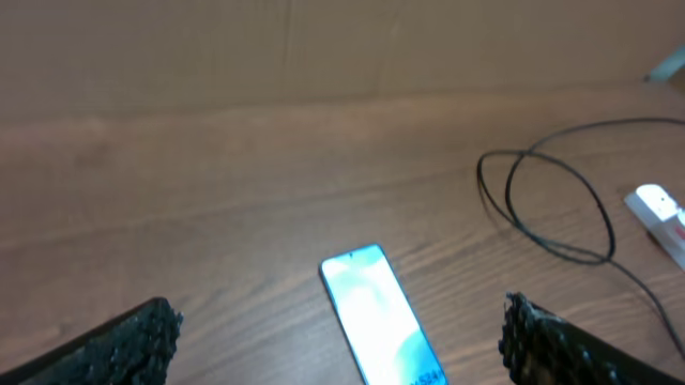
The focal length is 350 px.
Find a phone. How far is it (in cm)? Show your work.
Position in the image: (391, 348)
Edges: (348, 340), (411, 309)
Apparent size = √((411 - 348)² + (340 - 309)²) = 70 px
Actual size ≈ 7.4 cm
Depth = focal length · actual size / apparent size = 350 · 7.4 / 70 = 37.0 cm
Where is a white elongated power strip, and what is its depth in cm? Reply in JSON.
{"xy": [655, 208], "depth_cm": 50.0}
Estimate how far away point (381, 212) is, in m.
0.436
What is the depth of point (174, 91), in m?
0.441
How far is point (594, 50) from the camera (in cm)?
64.0
